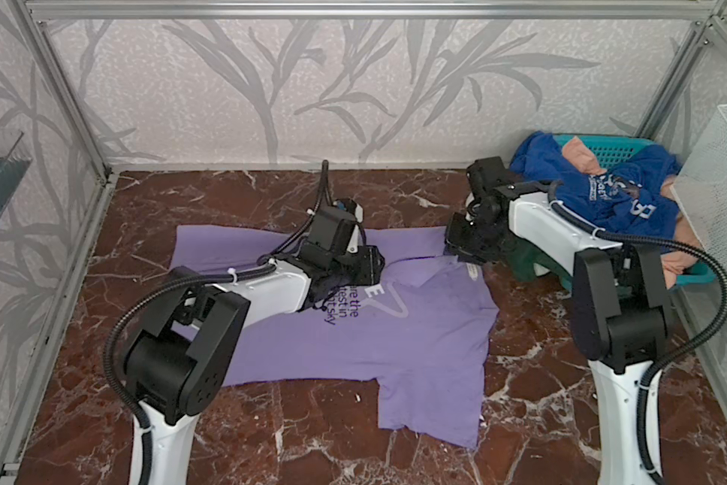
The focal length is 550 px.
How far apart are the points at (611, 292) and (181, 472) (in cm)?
52.3
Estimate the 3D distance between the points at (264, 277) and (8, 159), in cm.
40.0
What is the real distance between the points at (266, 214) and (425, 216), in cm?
33.5
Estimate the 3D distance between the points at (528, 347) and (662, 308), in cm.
37.3
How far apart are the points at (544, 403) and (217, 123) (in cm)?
83.9
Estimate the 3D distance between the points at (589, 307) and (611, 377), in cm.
8.5
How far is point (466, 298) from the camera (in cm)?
102.4
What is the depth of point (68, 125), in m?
1.14
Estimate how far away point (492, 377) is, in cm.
93.5
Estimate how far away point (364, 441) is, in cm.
86.1
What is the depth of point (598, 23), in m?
1.03
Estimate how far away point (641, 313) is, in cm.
61.3
